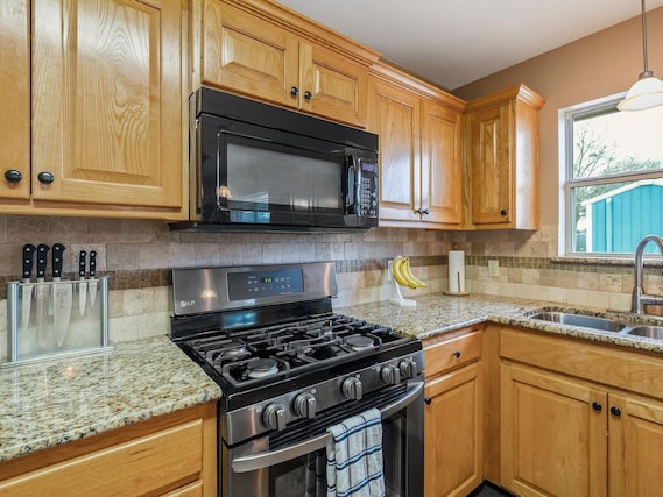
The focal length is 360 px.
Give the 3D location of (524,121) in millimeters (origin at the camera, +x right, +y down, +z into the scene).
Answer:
(1157, -758, 2128)

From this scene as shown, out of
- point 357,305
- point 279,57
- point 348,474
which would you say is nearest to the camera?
point 348,474

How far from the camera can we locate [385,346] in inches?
52.3

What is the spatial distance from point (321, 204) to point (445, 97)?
121 cm

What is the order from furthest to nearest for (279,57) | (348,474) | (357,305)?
(357,305)
(279,57)
(348,474)

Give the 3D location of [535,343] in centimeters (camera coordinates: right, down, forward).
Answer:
(93, 44, 162)

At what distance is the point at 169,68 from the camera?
1.22 metres

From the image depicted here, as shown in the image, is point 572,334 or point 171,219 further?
point 572,334

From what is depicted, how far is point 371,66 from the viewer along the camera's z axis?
5.74ft

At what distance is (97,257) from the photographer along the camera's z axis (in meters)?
1.36

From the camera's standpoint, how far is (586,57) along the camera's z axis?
79.4 inches

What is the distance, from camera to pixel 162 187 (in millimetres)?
1212

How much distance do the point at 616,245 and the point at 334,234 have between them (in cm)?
159

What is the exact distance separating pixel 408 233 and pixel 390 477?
1459 mm

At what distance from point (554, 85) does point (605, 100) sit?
1.00 ft

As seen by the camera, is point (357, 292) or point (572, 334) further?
point (357, 292)

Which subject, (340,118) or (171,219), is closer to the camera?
(171,219)

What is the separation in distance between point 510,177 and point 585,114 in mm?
619

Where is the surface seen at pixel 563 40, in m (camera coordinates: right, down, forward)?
(1.34, -1.20, 2.05)

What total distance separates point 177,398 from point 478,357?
4.67ft

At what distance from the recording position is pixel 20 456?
0.74 meters

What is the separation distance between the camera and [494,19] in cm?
186

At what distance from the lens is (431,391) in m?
1.54
